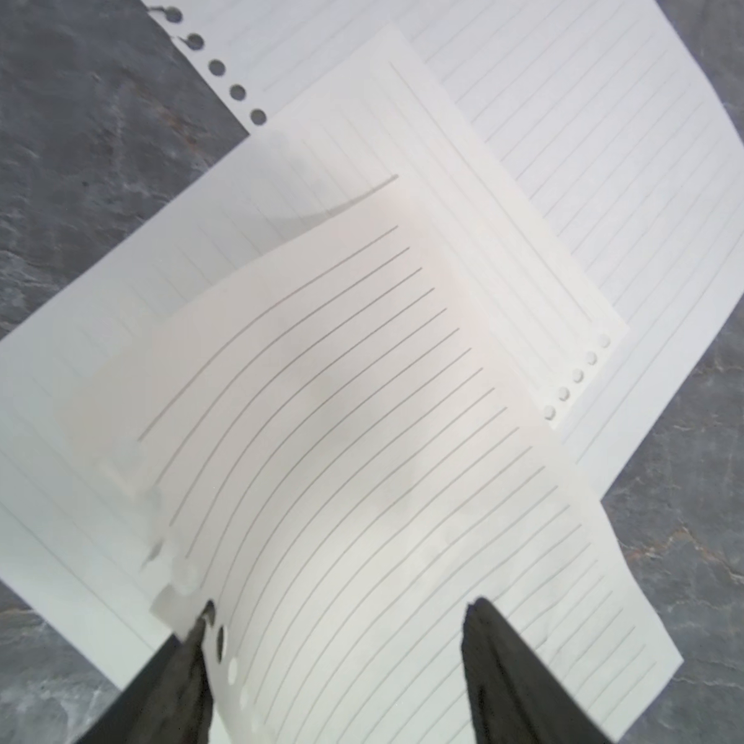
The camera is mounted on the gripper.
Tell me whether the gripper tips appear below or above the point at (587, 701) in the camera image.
above
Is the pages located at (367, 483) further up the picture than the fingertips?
yes
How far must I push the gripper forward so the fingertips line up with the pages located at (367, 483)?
4.6 centimetres
